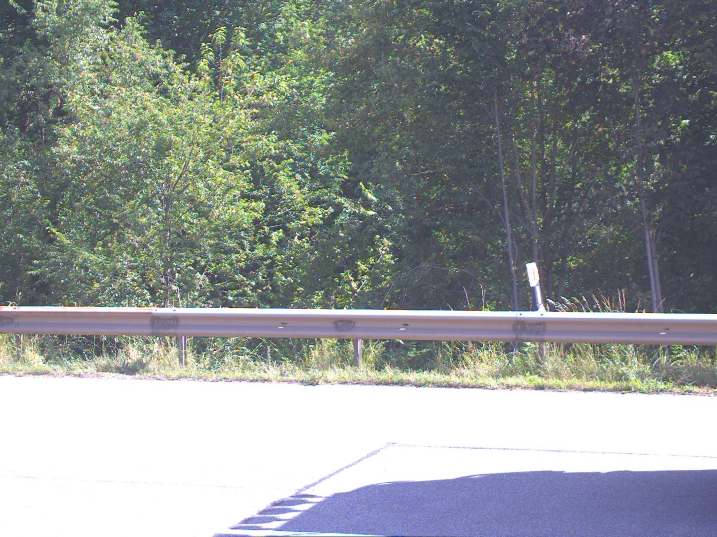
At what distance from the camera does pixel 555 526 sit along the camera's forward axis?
8.10 metres

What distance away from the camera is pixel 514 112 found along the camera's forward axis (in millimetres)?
20580

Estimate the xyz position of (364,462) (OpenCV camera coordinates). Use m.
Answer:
(0.04, 1.31, 10.39)

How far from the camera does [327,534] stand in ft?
26.2

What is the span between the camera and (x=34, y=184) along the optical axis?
24.8m

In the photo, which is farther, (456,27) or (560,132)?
(560,132)

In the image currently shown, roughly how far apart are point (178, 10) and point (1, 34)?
13.5 ft

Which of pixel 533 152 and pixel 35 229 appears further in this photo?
pixel 35 229

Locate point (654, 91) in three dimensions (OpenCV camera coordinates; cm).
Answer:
(432, -256, 2249)

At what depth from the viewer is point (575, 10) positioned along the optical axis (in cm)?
2009

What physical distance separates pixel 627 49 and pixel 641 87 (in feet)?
8.88

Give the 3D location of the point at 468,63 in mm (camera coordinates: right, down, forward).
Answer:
(1564, -2898, 21815)

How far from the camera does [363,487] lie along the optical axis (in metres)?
9.54

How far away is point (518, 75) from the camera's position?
788 inches

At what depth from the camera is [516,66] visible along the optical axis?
20.0 meters

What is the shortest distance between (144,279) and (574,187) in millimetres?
9203

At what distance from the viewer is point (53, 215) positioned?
24873mm

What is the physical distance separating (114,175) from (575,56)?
8.57m

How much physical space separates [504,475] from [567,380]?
5.84 meters

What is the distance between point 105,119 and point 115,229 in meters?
2.66

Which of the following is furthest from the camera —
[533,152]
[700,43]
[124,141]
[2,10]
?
[2,10]

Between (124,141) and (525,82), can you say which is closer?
(525,82)

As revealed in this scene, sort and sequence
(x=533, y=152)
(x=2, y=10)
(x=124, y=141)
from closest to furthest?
(x=533, y=152) < (x=124, y=141) < (x=2, y=10)
